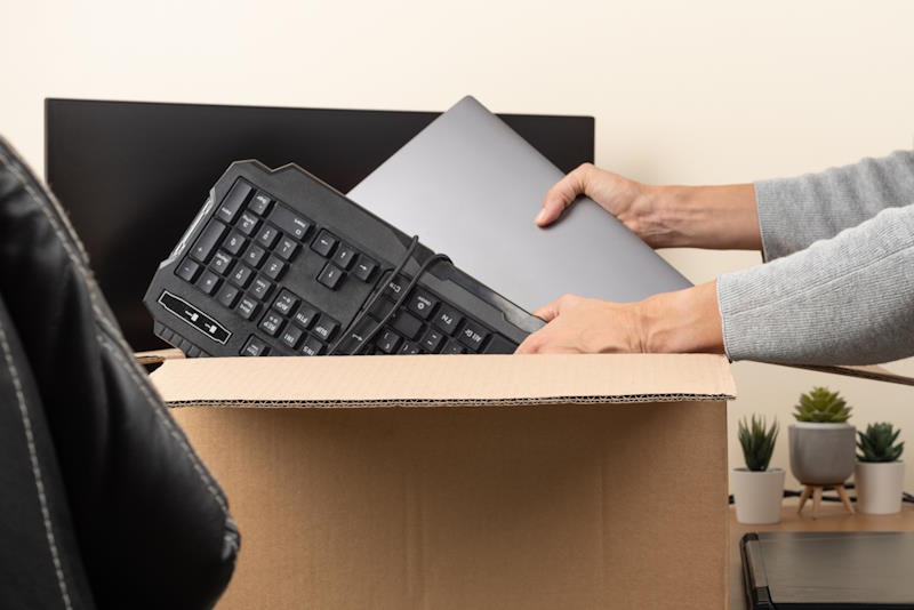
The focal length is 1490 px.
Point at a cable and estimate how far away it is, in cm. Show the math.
Location: (381, 291)
Edge pixels: (331, 354), (435, 254)
Size in the image = √((435 - 331)² + (354 - 254)²) = 144 px
Physical size ≈ 13.2 cm
Distance = focal length · physical size / size in the image = 1490 · 13.2 / 144 = 136.6 cm
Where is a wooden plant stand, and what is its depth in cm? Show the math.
Location: (818, 497)
Edge pixels: (800, 498), (848, 497)
Size in the image = √((848 - 800)² + (498 - 497)²) = 48 px
Physical size ≈ 6.1 cm
Distance = focal length · physical size / size in the image = 1490 · 6.1 / 48 = 189.4 cm
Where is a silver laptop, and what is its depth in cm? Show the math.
Location: (499, 209)
Edge pixels: (390, 158), (678, 288)
Size in the image = √((678 - 390)² + (288 - 158)²) = 316 px
Physical size ≈ 31.8 cm
Distance = focal length · physical size / size in the image = 1490 · 31.8 / 316 = 149.9 cm
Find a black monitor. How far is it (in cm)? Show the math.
Location: (195, 145)
Edge pixels: (58, 195), (588, 118)
Size in the image = √((588 - 58)² + (195 - 118)²) = 536 px
Physical size ≈ 62.5 cm
Distance = focal length · physical size / size in the image = 1490 · 62.5 / 536 = 173.7 cm
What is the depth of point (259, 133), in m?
1.771
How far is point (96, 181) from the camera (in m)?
1.713
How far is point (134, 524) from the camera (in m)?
0.821
